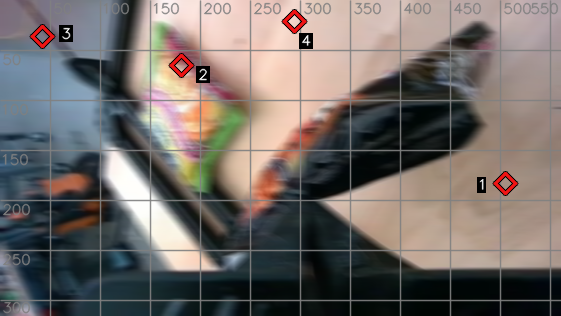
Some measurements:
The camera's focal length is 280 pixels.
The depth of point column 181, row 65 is 0.276m.
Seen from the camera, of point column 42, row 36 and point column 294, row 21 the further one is point column 42, row 36.
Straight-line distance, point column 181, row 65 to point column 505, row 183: 0.277m.
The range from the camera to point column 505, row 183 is 0.167m.
